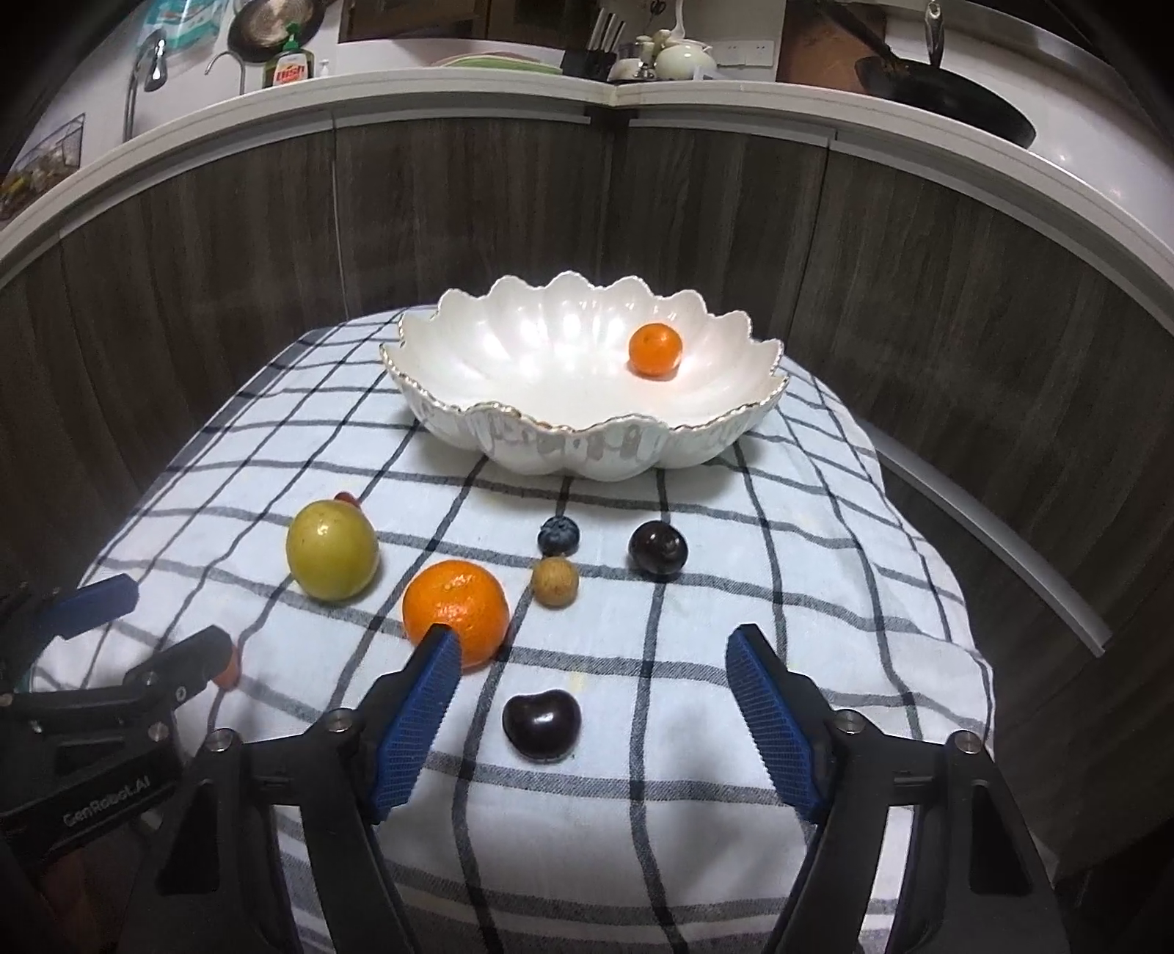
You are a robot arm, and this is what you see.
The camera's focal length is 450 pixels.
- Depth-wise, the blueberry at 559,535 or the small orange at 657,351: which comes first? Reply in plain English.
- Closer: the blueberry
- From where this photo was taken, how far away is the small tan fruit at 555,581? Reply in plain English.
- 19.6 cm from the camera.
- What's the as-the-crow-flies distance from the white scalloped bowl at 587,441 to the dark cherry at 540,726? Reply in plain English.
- That's roughly 12.7 cm.
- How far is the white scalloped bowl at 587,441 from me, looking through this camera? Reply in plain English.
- About 21.0 cm.
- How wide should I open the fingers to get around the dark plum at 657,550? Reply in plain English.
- I'd say 2.9 cm.
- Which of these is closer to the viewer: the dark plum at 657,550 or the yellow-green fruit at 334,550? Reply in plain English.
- The yellow-green fruit is closest.
